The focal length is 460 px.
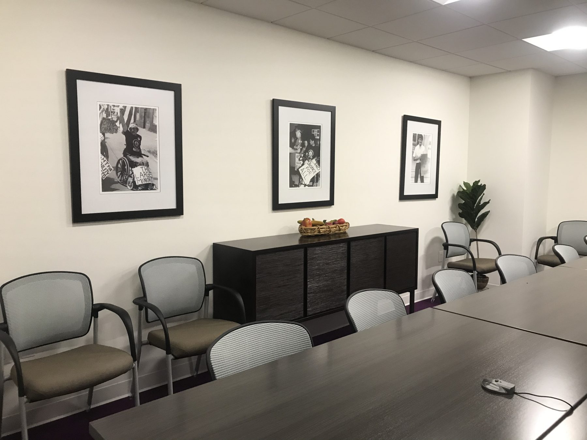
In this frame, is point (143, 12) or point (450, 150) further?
point (450, 150)

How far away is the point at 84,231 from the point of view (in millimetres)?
2932

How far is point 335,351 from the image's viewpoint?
6.22 ft

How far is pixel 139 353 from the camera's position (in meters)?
2.95

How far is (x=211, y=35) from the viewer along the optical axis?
3.43 metres

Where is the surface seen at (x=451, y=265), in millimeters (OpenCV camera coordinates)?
(1825, 525, 5348)

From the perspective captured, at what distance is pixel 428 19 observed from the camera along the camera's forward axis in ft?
12.1

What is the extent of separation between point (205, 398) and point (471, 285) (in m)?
2.21

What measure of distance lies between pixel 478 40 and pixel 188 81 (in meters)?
2.71

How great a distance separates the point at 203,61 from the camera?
3398 mm

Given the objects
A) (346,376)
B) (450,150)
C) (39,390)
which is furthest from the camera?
(450,150)

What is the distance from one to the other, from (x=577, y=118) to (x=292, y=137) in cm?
399

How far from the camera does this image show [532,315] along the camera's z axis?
239 centimetres

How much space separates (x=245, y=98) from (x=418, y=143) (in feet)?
8.14

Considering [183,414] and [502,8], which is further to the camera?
[502,8]

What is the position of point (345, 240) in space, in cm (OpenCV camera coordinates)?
(44, 17, 386)

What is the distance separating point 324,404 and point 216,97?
8.61ft

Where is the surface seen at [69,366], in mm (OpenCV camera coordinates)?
(-1183, 774, 2449)

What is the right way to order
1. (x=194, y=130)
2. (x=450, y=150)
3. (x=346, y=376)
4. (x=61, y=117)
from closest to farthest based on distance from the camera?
(x=346, y=376), (x=61, y=117), (x=194, y=130), (x=450, y=150)

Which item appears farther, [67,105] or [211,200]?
[211,200]

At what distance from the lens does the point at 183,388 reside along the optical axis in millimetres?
3285

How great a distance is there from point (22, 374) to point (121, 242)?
1.01m

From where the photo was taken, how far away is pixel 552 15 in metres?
3.56
